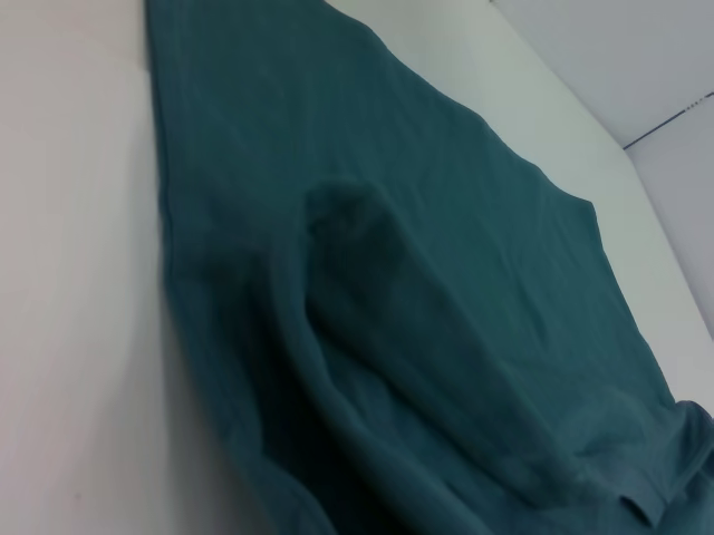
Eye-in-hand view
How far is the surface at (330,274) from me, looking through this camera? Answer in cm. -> roughly 28.6 centimeters
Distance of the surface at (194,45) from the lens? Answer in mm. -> roughly 321 millimeters
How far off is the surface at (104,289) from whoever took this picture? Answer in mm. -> roughly 218 millimeters
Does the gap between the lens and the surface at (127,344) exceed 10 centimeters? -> yes
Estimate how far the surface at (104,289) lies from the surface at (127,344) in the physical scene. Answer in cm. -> roughly 2.0 centimeters
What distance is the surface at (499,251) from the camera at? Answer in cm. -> roughly 47.7 centimeters
